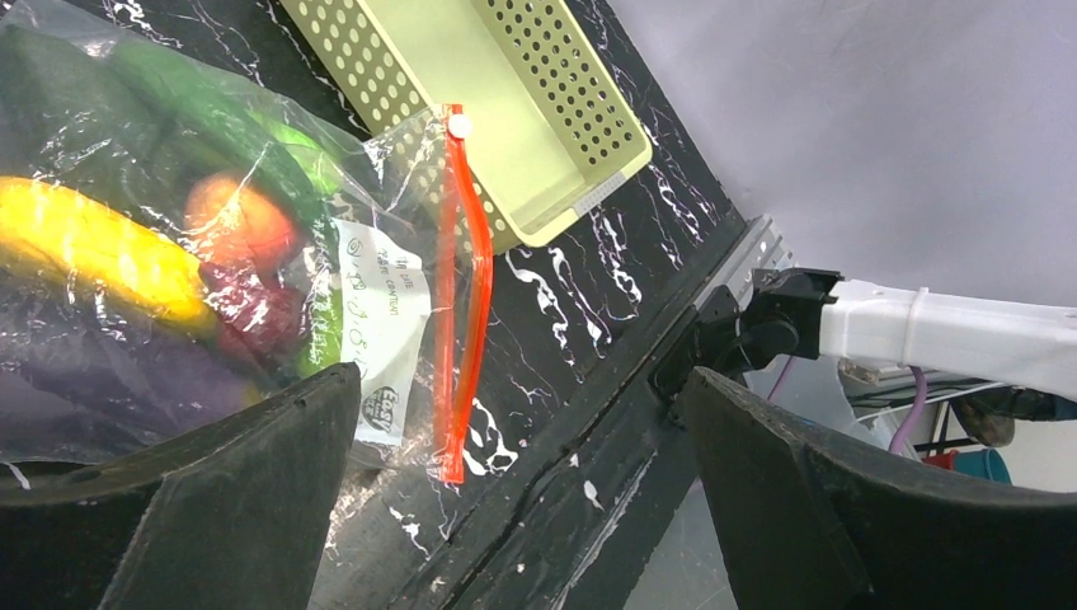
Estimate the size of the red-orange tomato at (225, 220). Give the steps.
Physical size ≈ 5.7 cm
Edge pixels: (193, 188), (274, 269)
Size in pixels = √((274 − 193)² + (269 − 188)²) = 115 px
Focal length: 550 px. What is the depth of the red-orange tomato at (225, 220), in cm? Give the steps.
Distance = focal length × physical size / size in pixels = 550 × 5.7 / 115 = 27.3 cm
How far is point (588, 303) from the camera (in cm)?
52.3
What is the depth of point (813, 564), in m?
0.083
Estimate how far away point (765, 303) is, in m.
0.502
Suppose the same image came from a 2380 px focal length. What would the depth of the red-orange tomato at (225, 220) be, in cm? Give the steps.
Distance = focal length × physical size / size in pixels = 2380 × 5.7 / 115 = 118.0 cm
